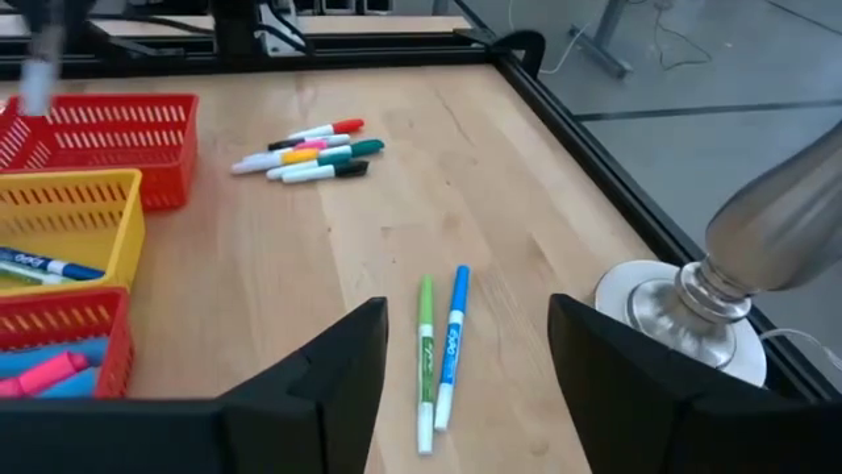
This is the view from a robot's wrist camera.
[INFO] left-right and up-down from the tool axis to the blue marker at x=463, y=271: right: 2 centimeters; down: 9 centimeters
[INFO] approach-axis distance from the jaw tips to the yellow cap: 33 centimeters
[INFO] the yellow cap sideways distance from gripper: left: 13 centimeters
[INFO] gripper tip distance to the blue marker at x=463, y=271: 24 centimeters
